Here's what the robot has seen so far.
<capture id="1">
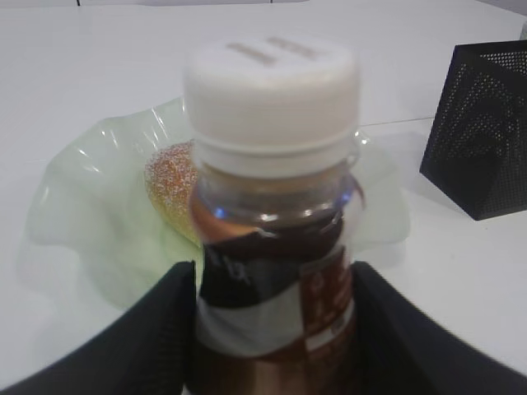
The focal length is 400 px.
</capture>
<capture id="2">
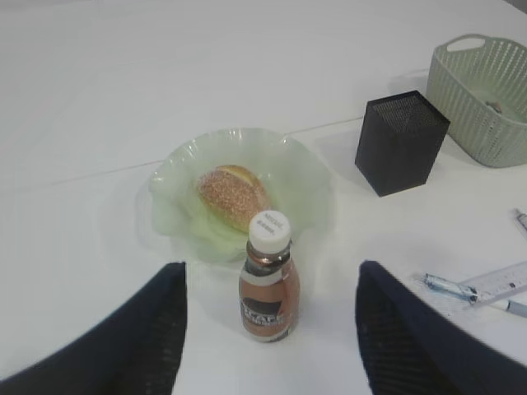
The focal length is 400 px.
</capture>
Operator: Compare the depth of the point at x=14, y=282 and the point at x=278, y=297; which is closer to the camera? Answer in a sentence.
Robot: Between the point at x=278, y=297 and the point at x=14, y=282, the nearer to the camera turns out to be the point at x=278, y=297.
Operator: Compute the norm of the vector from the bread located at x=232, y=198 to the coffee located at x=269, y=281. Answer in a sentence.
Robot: The bread located at x=232, y=198 and the coffee located at x=269, y=281 are 15.2 cm apart.
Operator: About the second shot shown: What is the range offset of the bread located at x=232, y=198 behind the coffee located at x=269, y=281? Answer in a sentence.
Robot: The distance from the camera to the bread located at x=232, y=198 exceeds that to the coffee located at x=269, y=281 by 13.2 cm.
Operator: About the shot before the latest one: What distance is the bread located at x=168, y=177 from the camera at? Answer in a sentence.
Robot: The bread located at x=168, y=177 appears at a camera distance of 23.9 cm.
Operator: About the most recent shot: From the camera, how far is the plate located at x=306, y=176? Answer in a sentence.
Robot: The plate located at x=306, y=176 appears at a camera distance of 51.6 cm.
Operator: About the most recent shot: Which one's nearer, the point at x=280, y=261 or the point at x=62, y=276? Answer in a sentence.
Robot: Between the point at x=280, y=261 and the point at x=62, y=276, the one closer to the camera is the point at x=280, y=261.
